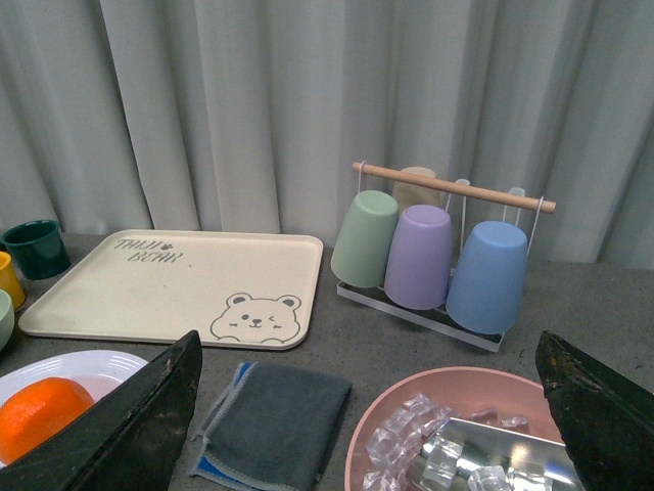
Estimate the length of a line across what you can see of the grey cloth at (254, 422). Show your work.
True size ~ 12.5 cm
Endpoints: (211, 409), (332, 446)
Size in pixels = sqrt((332 - 211)**2 + (446 - 409)**2) = 127 px
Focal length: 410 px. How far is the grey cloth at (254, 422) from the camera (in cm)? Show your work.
Distance from the camera = focal length * true size / size in pixels = 410 * 12.5 / 127 = 40.4 cm
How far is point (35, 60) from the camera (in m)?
0.599
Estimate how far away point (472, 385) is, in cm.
34.0
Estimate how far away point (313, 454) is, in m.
0.357
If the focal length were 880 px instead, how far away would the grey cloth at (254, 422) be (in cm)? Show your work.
Distance from the camera = focal length * true size / size in pixels = 880 * 12.5 / 127 = 86.6 cm
